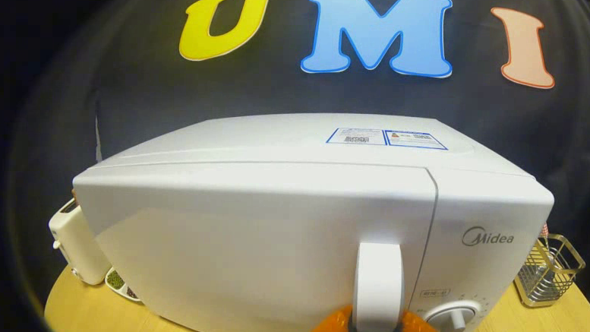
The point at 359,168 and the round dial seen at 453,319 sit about 121 millimetres from each other.
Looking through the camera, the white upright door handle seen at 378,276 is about 89 millimetres away.
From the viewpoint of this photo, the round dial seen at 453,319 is 98 millimetres away.
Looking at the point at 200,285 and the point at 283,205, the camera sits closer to the point at 283,205.
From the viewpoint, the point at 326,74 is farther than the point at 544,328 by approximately 400 millimetres.
